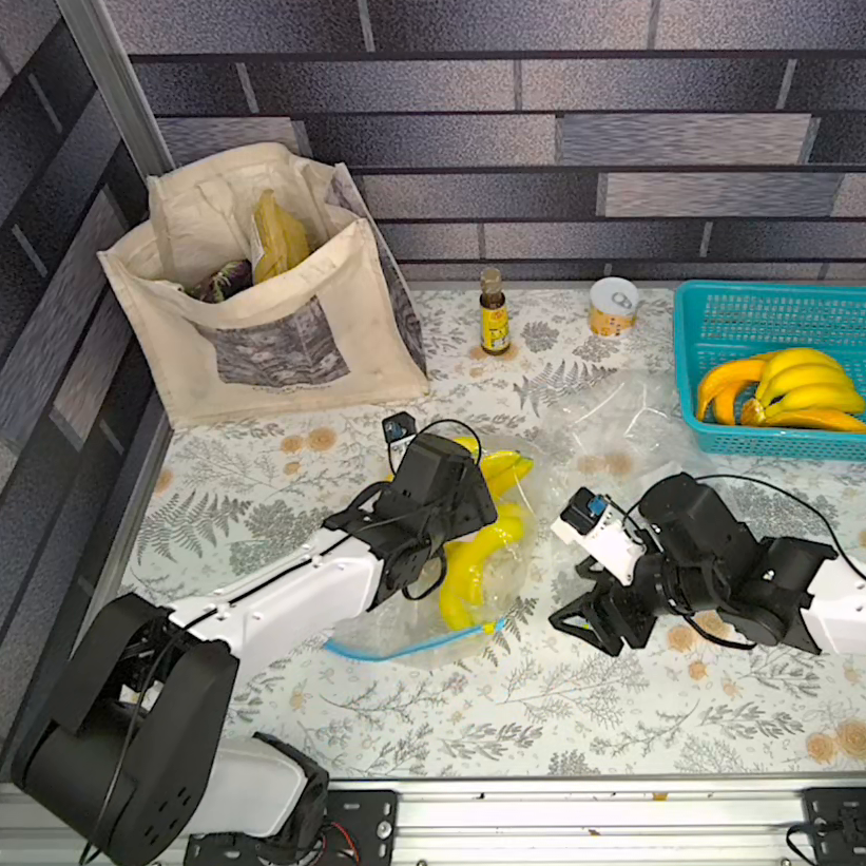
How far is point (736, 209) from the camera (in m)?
1.165
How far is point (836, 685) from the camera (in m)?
0.849
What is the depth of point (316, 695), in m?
0.842
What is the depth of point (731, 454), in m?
1.023
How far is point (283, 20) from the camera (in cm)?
93.4
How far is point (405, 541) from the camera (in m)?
0.658
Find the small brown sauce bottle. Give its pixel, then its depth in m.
(496, 320), 1.092 m
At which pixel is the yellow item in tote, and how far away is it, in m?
(284, 241), 0.959 m
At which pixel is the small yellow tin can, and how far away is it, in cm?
(612, 305), 114.2 cm
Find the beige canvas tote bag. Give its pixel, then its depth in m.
(338, 325), 0.938 m
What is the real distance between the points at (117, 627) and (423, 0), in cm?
76.1
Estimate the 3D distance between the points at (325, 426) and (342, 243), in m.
0.309
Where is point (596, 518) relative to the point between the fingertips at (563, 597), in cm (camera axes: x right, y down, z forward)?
2.8, -10.1, -8.7
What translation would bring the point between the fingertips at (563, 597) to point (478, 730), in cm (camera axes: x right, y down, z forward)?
-9.1, 14.8, 1.9
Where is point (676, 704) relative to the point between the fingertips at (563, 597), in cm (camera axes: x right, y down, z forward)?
12.4, 12.8, 3.6
